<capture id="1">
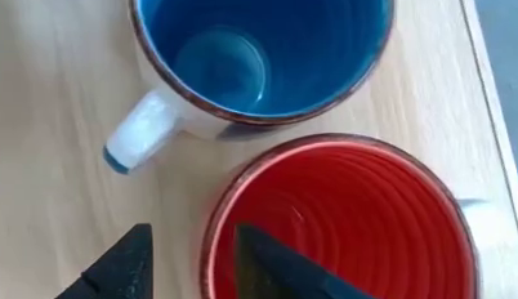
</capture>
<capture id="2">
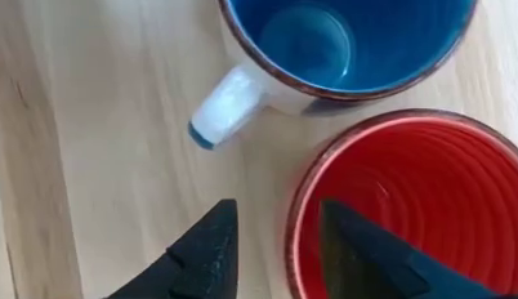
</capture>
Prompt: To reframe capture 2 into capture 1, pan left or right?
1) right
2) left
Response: 1)

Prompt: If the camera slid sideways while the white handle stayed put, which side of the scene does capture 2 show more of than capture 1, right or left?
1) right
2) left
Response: 2)

